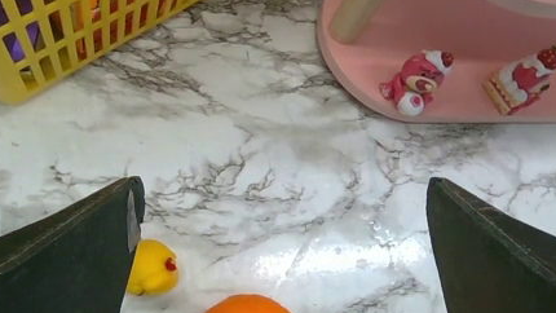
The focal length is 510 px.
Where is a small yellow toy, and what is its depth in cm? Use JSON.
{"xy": [153, 268], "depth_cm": 32.2}
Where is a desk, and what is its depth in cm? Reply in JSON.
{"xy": [314, 135], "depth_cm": 46.1}
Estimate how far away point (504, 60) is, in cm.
53.8
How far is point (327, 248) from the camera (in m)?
0.420
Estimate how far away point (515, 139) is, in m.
0.533
